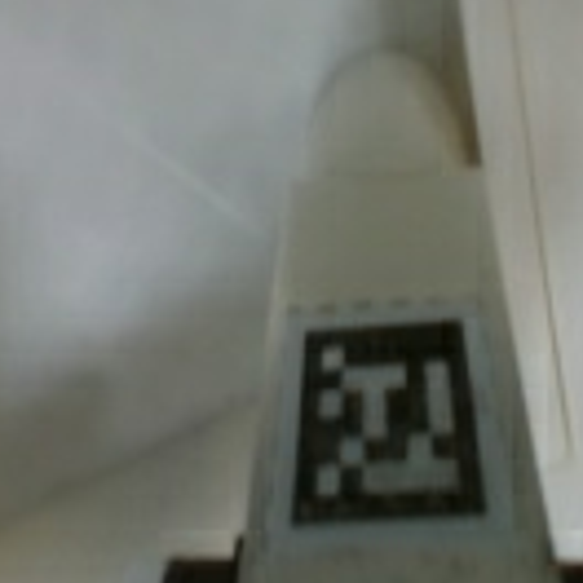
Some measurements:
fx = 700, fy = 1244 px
What depth does the camera see the leg at (x=395, y=329) at? Answer in a sentence.
=> The leg at (x=395, y=329) lies at roughly 85 millimetres from the camera.
What distance separates pixel (x=404, y=68) from the camera? Tell me briefly.
=> The camera sees pixel (x=404, y=68) at a depth of 122 millimetres.
Which lies at a shorter distance from the camera: pixel (x=337, y=11) or pixel (x=50, y=580)? Answer in a sentence.
=> Comparing pixel (x=337, y=11) with pixel (x=50, y=580), the nearer to the camera is pixel (x=337, y=11).
Can you tell how far pixel (x=11, y=382) is from the camera? Tell me briefly.
=> Along the camera's viewing axis, pixel (x=11, y=382) is 156 millimetres out.
